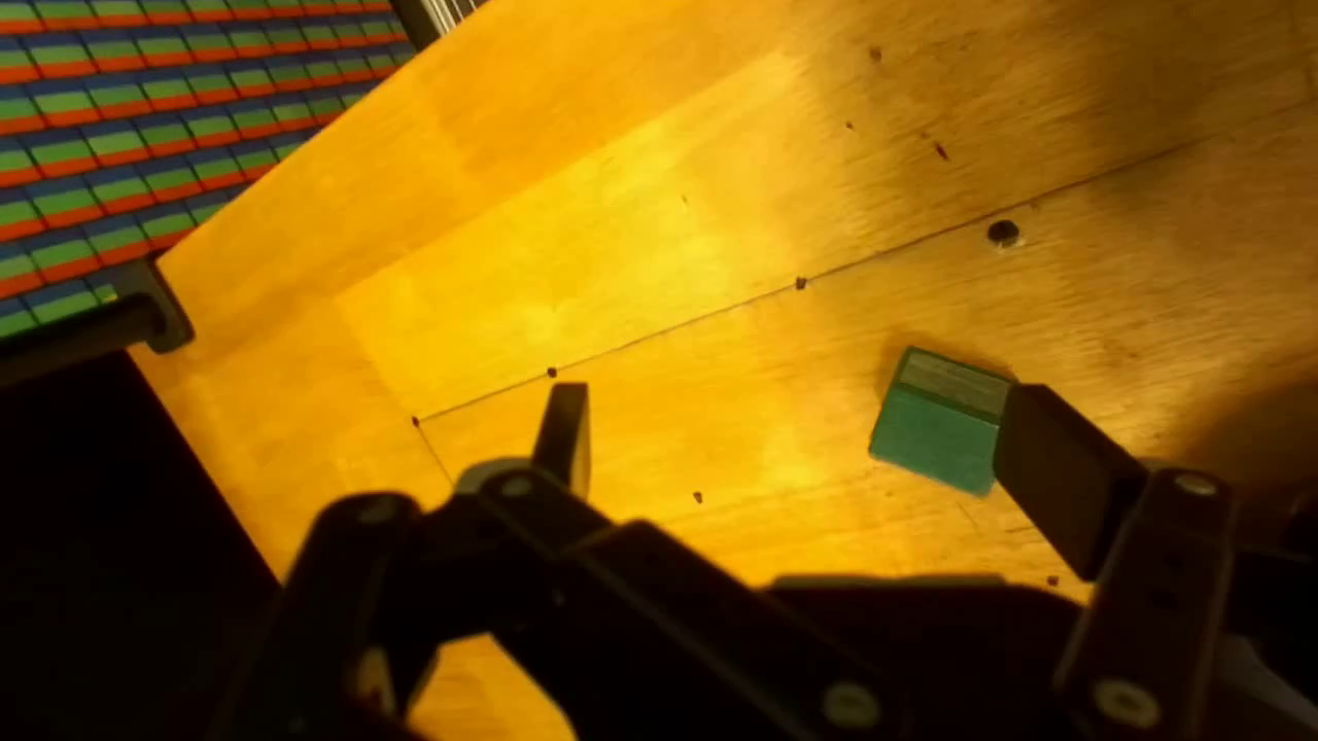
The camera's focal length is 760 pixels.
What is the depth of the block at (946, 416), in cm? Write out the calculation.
Physical size ≈ 4.3 cm
Edge pixels: (926, 477), (964, 364)
Size in the image = √((964 − 926)² + (477 − 364)²) = 119 px
Depth = focal length × physical size / size in the image = 760 × 4.3 / 119 = 27.5 cm
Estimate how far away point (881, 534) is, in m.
0.319
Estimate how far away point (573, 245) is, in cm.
33.3
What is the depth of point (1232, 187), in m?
0.224
